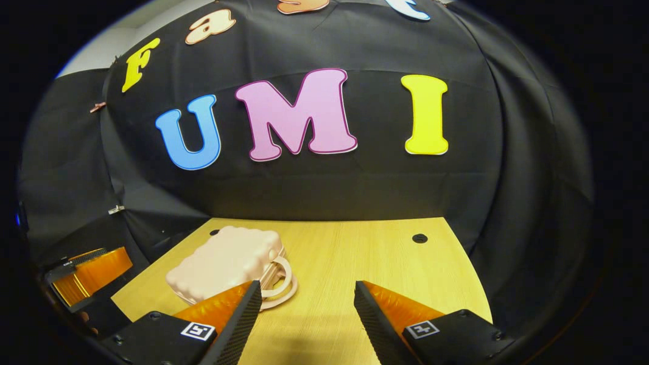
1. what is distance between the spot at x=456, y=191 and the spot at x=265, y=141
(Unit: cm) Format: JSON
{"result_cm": 73.9}
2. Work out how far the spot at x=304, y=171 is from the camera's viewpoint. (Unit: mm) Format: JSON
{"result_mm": 672}
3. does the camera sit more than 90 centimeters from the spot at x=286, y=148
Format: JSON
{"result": false}
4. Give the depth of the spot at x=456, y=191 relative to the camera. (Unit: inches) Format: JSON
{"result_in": 25.3}
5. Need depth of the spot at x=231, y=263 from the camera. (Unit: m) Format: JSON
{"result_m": 0.352}
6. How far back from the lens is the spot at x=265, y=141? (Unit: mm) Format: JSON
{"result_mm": 625}
